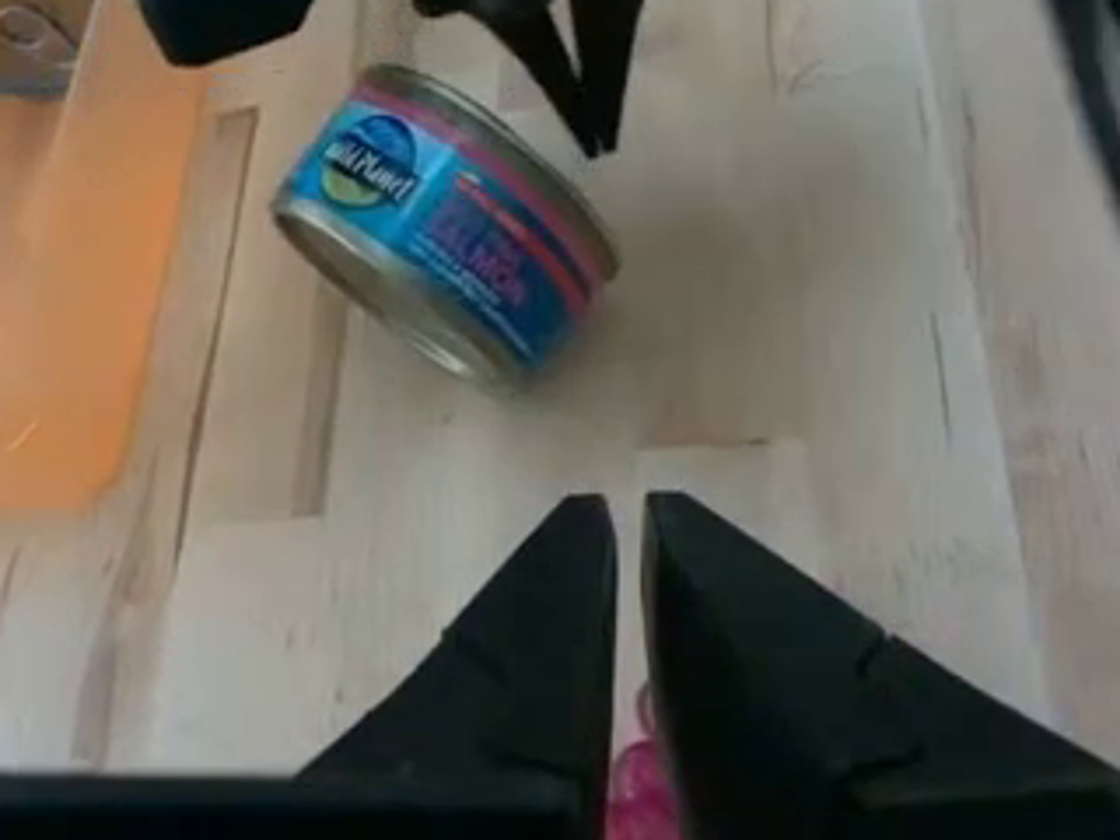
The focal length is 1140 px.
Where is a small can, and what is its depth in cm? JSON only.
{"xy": [432, 218], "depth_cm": 25.7}
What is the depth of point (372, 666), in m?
0.29
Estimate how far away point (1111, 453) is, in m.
0.27
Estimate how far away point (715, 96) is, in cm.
34.7
